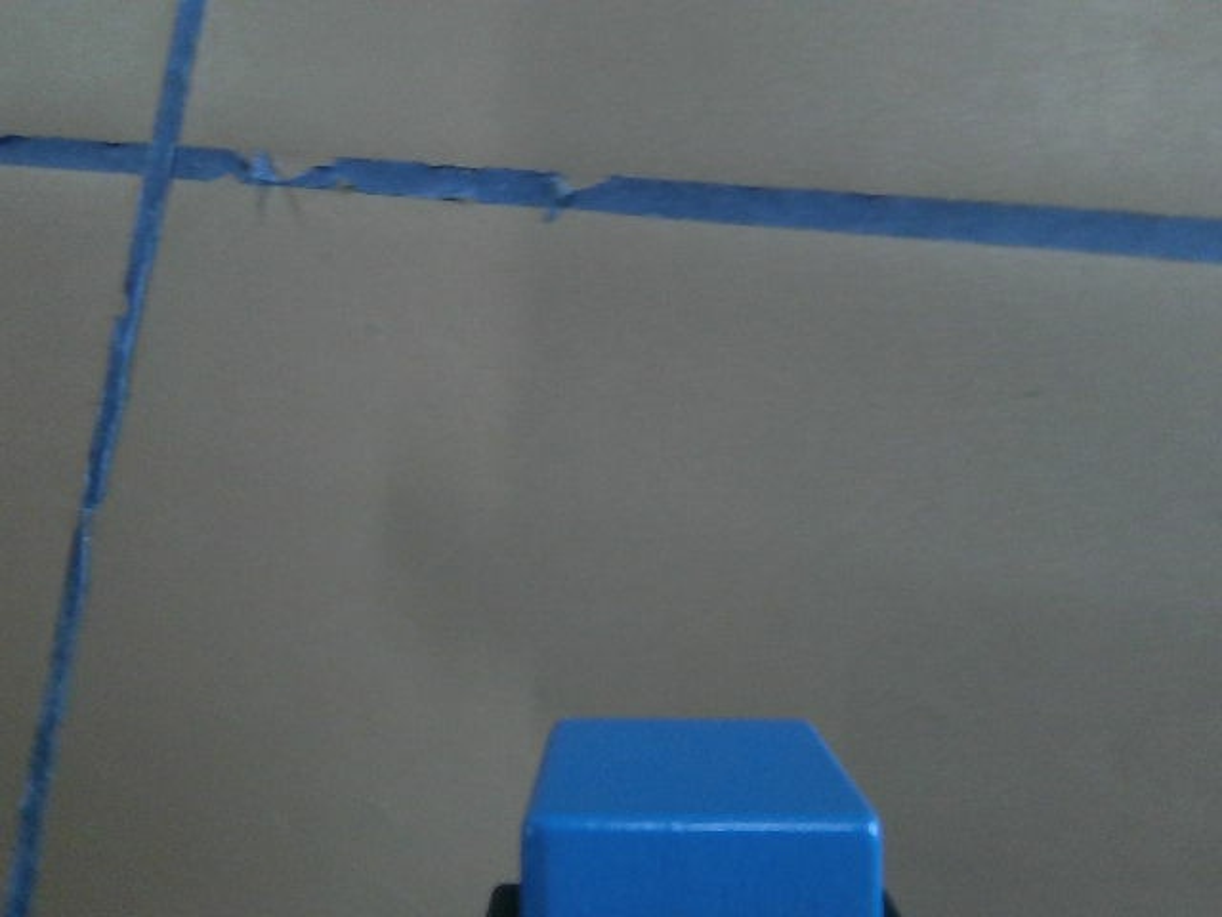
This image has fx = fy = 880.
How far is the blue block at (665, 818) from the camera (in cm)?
11.8
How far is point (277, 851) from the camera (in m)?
0.234
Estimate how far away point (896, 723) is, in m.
0.200
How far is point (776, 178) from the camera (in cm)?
21.8
